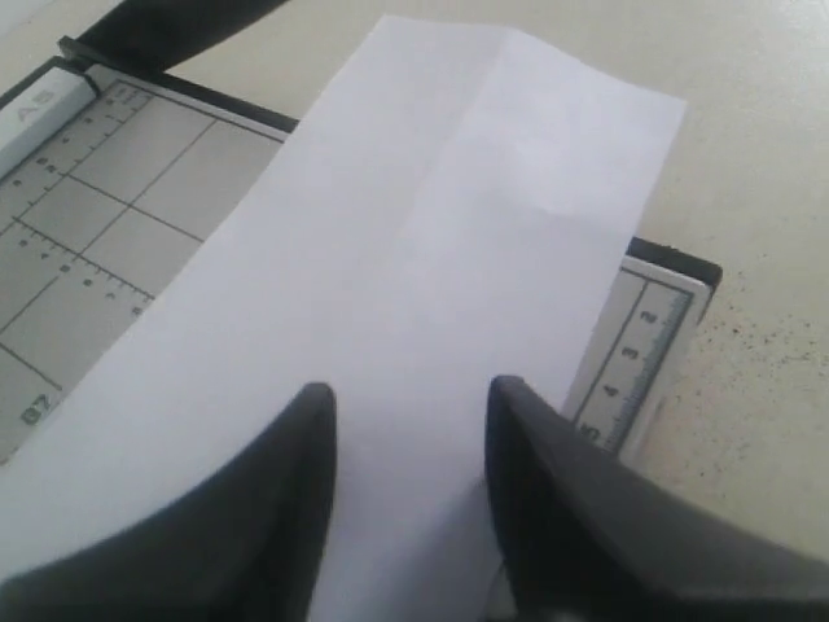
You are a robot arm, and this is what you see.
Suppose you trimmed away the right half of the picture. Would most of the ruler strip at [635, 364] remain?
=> No.
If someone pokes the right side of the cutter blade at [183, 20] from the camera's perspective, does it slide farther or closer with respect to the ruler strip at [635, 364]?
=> Farther.
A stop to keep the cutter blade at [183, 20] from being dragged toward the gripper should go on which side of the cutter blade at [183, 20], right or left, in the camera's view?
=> Right.
